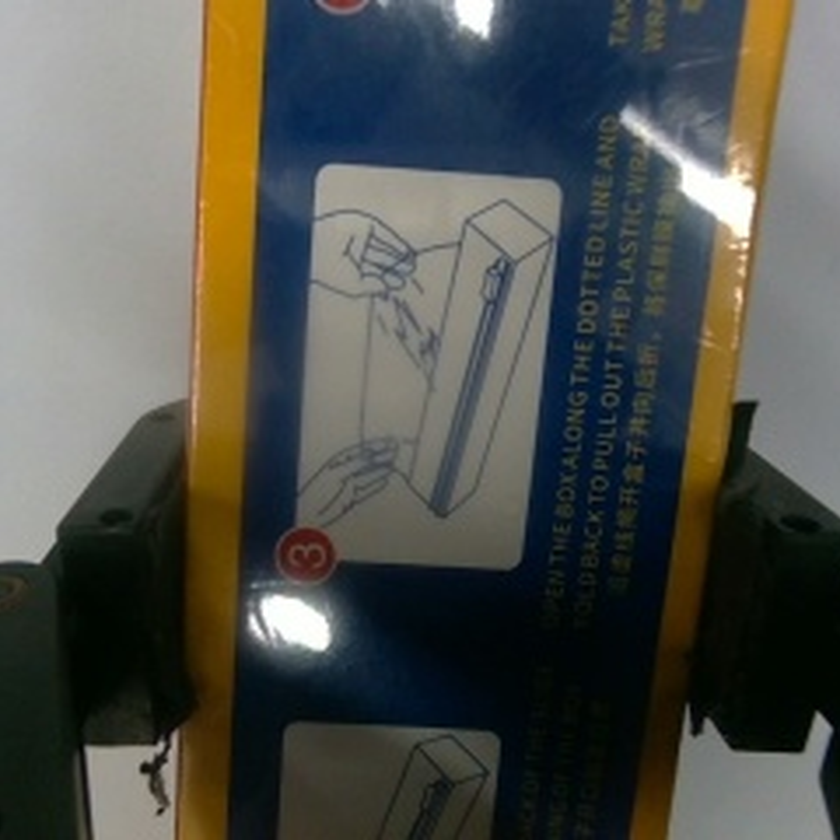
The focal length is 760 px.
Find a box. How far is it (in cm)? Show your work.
Pixel: (481, 169)
Edges: (195, 411), (727, 427)
Apparent span = √((727 - 195)² + (427 - 411)²) = 532 px
Physical span ≈ 5.5 cm
Distance from the camera = focal length · physical span / apparent span = 760 · 5.5 / 532 = 7.9 cm
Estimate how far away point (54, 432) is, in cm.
14.3
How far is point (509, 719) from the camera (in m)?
0.08
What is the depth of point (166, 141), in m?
0.13
